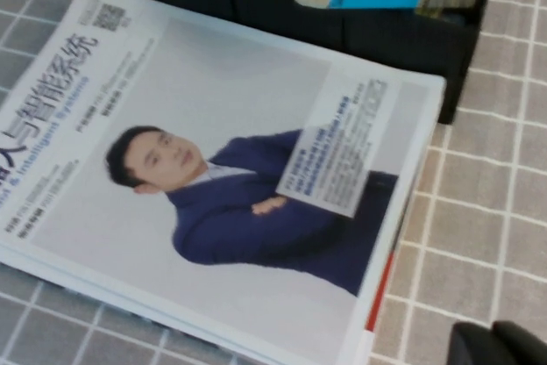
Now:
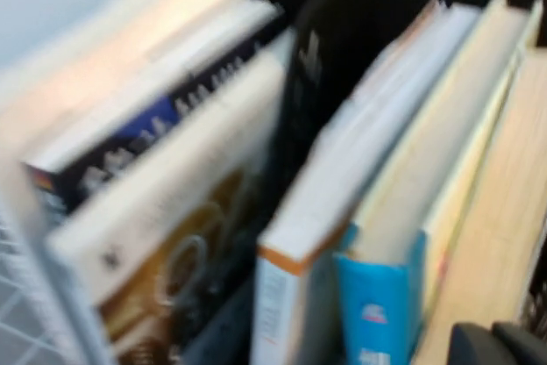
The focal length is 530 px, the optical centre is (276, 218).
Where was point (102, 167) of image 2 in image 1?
out of view
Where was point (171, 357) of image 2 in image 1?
out of view
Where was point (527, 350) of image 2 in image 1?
on the gripper
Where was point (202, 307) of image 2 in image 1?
out of view
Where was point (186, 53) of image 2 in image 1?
out of view
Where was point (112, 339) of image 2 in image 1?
out of view
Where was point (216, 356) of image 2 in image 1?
out of view
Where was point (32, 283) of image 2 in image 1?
out of view
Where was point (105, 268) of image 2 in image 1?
out of view
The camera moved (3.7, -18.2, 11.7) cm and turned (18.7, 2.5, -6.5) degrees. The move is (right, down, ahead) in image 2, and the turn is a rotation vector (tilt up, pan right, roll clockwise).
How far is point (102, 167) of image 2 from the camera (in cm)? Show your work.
In image 1: out of view, so can't triangulate
Depth by eye ≈ 21.1 cm
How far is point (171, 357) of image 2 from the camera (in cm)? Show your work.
In image 1: out of view, so can't triangulate
Depth by eye ≈ 28.4 cm
